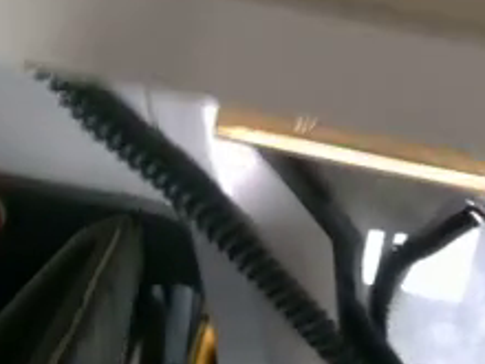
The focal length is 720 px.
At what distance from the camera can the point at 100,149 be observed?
16.40 inches

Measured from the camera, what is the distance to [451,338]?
73.1 cm

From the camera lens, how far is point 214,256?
0.42 m

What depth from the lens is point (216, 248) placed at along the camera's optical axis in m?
0.42

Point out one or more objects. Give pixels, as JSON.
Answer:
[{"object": "gold handle", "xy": [446, 171]}]

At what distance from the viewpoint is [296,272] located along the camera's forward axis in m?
0.43

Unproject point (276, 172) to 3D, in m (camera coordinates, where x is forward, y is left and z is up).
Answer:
(0.411, -0.020, 0.005)

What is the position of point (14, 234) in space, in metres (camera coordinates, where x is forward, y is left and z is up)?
(0.436, 0.127, -0.031)

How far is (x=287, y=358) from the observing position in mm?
451

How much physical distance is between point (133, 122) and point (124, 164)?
0.03 metres

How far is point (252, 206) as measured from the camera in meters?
0.41

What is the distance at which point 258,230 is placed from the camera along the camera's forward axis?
42.0cm
